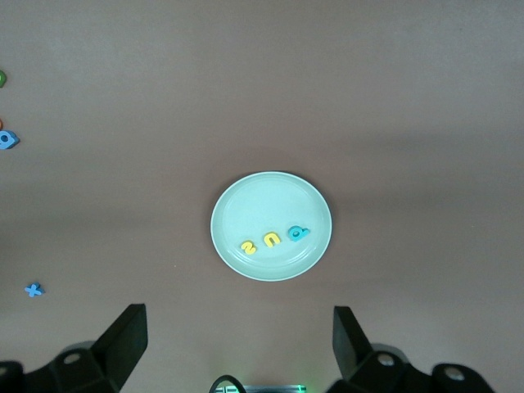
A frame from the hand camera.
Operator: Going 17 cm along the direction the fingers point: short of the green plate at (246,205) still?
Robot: Yes.
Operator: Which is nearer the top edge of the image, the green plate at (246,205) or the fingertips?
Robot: The green plate at (246,205).
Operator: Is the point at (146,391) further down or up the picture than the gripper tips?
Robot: Down.
